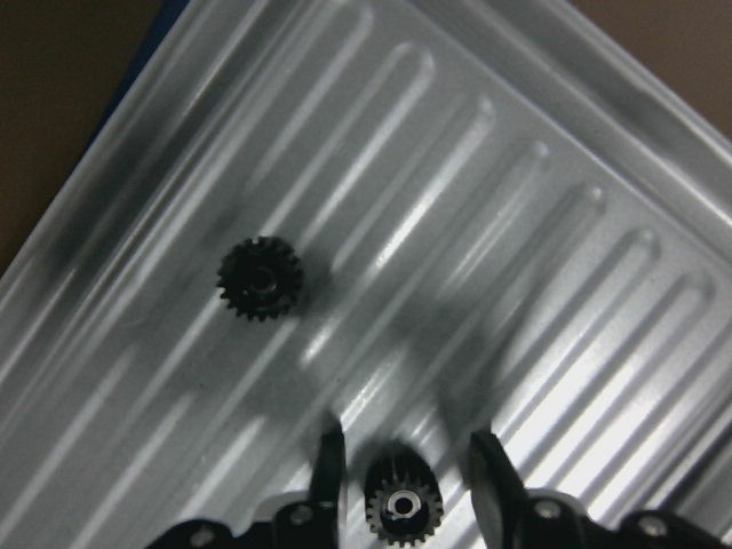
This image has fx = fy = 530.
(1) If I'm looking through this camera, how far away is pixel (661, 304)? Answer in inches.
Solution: 5.9 inches
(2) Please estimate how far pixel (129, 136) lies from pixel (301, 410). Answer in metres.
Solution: 0.087 metres
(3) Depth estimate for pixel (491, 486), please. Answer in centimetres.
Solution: 13.3 centimetres
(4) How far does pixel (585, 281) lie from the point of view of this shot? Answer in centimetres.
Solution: 14.8 centimetres
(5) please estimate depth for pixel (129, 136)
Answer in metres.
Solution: 0.137 metres
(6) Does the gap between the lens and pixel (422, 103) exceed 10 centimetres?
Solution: yep
